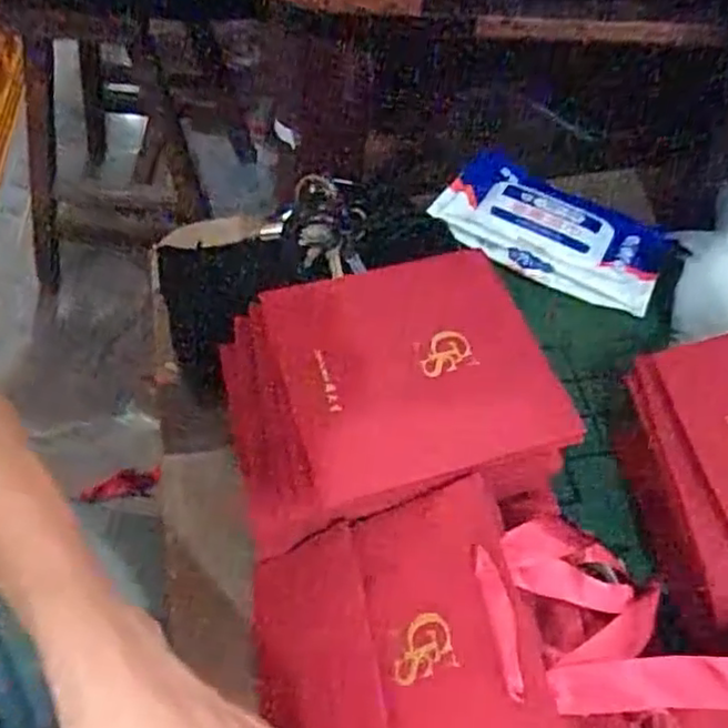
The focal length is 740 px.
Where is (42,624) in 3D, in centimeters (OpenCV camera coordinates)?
(-11.1, 9.0, 25.5)

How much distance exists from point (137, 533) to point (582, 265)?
34.1 cm

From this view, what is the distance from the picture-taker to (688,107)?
549 millimetres

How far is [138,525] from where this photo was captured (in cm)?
42.3

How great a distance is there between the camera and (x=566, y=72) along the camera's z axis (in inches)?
20.75

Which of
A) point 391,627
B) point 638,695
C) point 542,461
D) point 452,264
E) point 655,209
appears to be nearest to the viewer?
point 638,695

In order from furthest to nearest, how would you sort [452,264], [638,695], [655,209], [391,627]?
[655,209] > [452,264] > [391,627] > [638,695]

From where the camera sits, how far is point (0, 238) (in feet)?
3.656

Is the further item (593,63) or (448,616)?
(593,63)

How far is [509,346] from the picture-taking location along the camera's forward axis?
40.2 centimetres

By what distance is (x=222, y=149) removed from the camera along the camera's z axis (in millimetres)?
1143

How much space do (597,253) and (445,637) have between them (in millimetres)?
315

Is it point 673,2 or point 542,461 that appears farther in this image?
point 673,2

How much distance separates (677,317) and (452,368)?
0.613 ft

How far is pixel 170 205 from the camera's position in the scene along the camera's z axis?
995 millimetres

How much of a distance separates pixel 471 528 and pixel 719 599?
122 millimetres

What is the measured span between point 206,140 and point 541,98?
2.307 ft

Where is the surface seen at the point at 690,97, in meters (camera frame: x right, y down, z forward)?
(0.241, -0.196, 0.541)

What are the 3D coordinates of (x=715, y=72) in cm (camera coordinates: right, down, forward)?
(24.7, -20.5, 51.8)

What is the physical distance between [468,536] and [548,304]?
0.765 feet

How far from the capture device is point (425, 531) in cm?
35.2

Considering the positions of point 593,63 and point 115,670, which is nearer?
point 115,670

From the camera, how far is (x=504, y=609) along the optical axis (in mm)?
325
